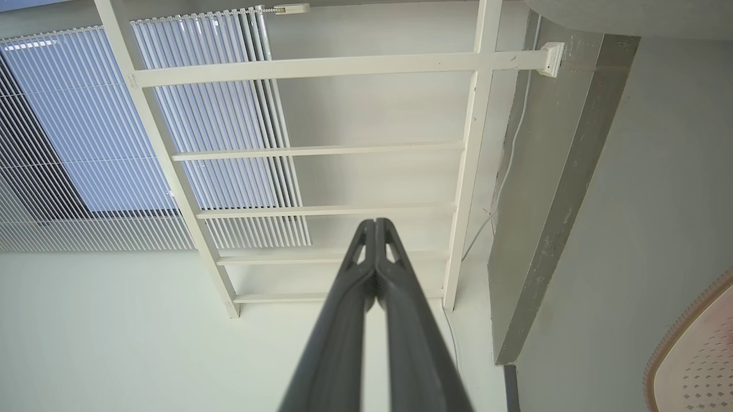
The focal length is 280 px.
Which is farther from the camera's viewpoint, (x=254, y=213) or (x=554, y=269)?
(x=254, y=213)

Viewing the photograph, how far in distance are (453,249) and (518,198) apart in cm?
25.1

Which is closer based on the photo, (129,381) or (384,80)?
(384,80)

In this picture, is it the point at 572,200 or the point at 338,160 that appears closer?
the point at 572,200

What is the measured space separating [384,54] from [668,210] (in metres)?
0.768

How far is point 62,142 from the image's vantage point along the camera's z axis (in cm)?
105.1

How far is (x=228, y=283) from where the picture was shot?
1082mm

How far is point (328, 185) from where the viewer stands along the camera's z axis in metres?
1.097

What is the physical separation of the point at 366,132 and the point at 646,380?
884 mm

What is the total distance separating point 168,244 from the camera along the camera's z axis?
4.229ft

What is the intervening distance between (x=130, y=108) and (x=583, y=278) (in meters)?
1.497

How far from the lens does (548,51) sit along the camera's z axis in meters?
0.613

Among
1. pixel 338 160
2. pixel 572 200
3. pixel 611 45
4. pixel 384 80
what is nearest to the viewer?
pixel 611 45

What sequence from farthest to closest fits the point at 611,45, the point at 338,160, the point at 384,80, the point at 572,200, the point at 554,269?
the point at 338,160 → the point at 384,80 → the point at 554,269 → the point at 572,200 → the point at 611,45

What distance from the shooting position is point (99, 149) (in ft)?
3.491

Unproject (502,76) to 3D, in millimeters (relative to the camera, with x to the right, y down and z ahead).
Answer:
(416, -393, 836)

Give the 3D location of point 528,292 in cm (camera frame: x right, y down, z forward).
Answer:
(48.5, 25.8, 82.6)

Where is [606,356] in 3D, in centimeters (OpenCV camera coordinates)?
(53.6, 33.3, 59.7)

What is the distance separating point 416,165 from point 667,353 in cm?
80.7

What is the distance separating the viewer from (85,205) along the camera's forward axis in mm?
1202

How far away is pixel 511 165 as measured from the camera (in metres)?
0.864

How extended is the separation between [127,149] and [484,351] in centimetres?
156.9

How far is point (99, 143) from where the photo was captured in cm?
105.1
